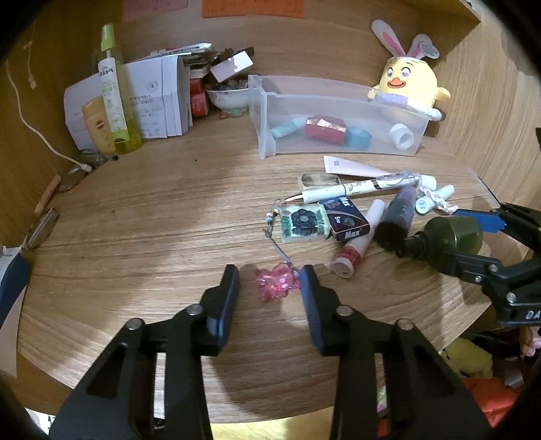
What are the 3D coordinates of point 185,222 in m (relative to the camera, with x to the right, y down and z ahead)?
(-0.071, 0.003, 0.164)

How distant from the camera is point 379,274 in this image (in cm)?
13.1

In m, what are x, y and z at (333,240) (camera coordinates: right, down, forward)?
(0.048, 0.017, 0.153)

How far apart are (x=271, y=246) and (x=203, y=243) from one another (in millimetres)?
51

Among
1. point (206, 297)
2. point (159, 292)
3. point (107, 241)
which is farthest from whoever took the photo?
point (107, 241)

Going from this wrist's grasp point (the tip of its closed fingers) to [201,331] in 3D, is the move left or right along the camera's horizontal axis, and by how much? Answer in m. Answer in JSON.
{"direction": "left", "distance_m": 0.026}

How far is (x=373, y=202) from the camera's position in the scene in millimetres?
169

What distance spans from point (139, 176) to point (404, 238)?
0.28 m

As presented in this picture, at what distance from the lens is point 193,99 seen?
0.29 metres

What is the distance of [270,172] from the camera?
8.50 inches

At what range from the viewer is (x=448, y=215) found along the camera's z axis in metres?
0.17

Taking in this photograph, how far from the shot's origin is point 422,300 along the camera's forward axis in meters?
0.11

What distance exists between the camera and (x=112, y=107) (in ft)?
0.67

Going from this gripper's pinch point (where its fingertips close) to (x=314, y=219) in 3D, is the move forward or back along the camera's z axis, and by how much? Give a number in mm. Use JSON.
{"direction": "forward", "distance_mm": 20}

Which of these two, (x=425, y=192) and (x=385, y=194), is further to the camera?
(x=385, y=194)

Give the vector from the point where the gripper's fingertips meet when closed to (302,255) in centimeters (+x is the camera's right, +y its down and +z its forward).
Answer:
(2.3, -0.9, 1.3)

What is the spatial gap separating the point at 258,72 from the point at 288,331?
18.12 inches

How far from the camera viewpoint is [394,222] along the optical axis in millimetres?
130

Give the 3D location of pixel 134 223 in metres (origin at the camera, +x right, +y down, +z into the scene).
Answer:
(-0.125, 0.004, 0.161)

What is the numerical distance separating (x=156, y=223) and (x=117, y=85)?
0.22 m

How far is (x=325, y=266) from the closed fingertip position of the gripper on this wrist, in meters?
0.04

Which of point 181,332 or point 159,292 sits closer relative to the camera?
point 181,332

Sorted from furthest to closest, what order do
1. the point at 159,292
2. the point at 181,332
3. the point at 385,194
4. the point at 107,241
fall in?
the point at 385,194 > the point at 107,241 > the point at 159,292 > the point at 181,332

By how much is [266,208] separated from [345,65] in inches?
17.36

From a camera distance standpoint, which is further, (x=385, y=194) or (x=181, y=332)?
(x=385, y=194)

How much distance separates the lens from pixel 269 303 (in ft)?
0.39

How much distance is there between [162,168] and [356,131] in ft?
0.80
